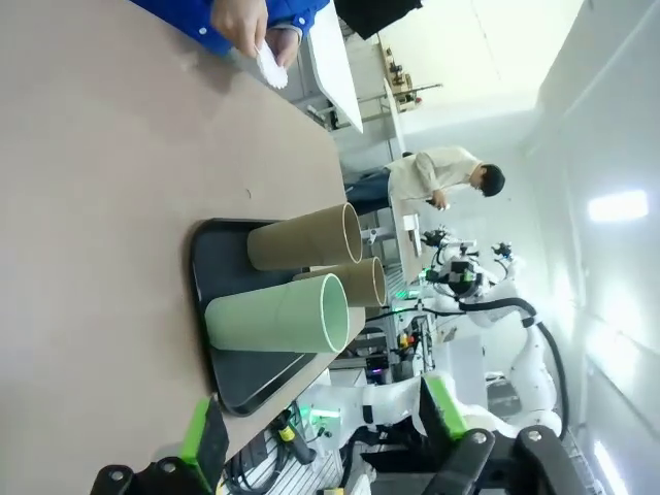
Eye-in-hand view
Which is at less depth: the surface at 574,376 or the surface at 468,265?
Comparing the surface at 574,376 and the surface at 468,265, the smaller distance from the camera belongs to the surface at 468,265.
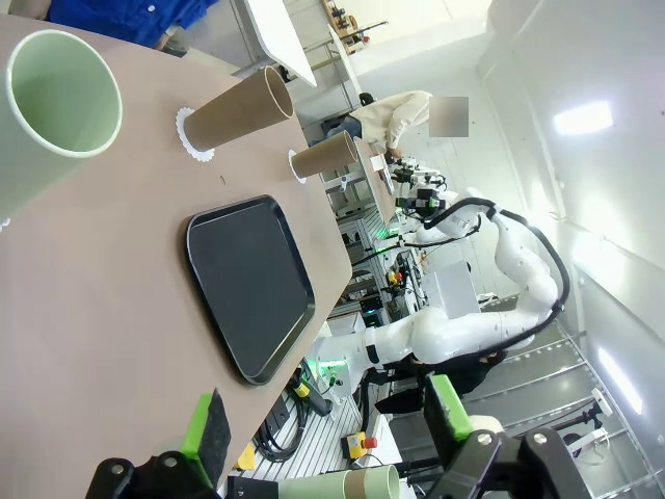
Which is at less depth: the surface at 423,343 or the surface at 58,18?
Comparing the surface at 423,343 and the surface at 58,18, the smaller distance from the camera belongs to the surface at 58,18.
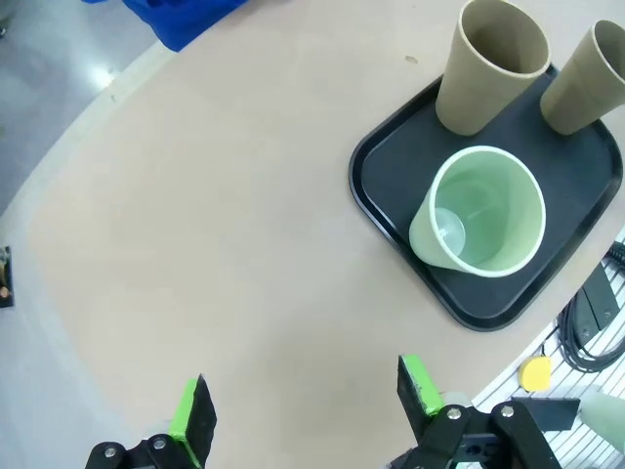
Which is at less depth: the surface at 466,365 or the surface at 127,81?
Comparing the surface at 466,365 and the surface at 127,81, the smaller distance from the camera belongs to the surface at 466,365.
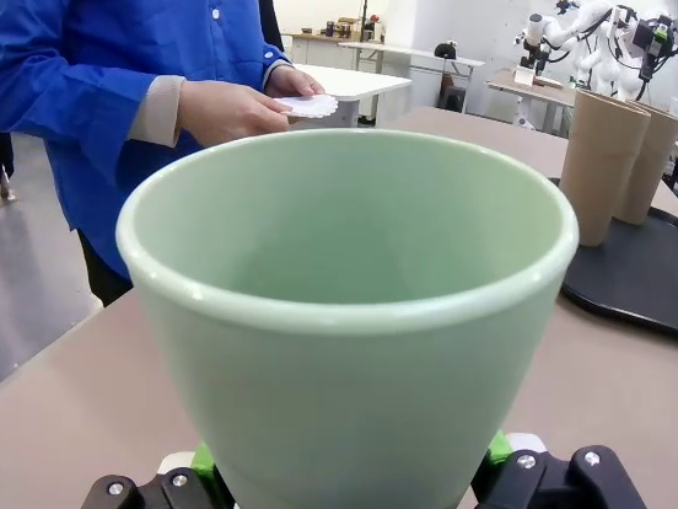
Which is at less depth: the surface at 547,232 or the surface at 493,57?
Comparing the surface at 547,232 and the surface at 493,57, the smaller distance from the camera belongs to the surface at 547,232.
